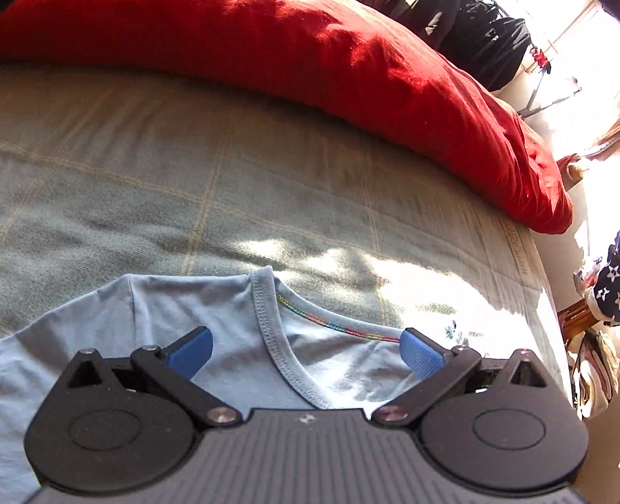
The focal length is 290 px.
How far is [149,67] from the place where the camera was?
0.789 feet

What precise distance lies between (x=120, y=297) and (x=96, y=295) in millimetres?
16

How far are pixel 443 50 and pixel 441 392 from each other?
5.452ft

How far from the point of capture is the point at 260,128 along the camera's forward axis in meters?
0.276

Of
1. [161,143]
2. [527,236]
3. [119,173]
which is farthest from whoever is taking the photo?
[527,236]

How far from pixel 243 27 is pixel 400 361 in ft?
1.169

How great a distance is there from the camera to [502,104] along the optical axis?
528 millimetres

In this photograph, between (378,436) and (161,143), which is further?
(161,143)

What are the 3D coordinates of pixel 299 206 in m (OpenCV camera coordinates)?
(-0.007, -0.048, 0.248)

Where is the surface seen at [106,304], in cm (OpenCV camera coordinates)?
(-11.5, 2.4, 13.6)

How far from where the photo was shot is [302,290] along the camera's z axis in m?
0.204

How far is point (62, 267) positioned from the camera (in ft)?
0.443

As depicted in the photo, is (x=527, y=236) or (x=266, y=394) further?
(x=527, y=236)

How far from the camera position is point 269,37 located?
0.240 metres

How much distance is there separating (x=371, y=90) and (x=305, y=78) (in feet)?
0.261

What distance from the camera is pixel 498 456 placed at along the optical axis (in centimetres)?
3.9

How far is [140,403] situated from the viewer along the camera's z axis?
0.057 meters

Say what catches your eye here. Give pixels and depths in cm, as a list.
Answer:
- red pillow (349,70): 27.6 cm
- grey checked bedspread (194,175): 21.6 cm
- shoulder (116,310): 13.7 cm
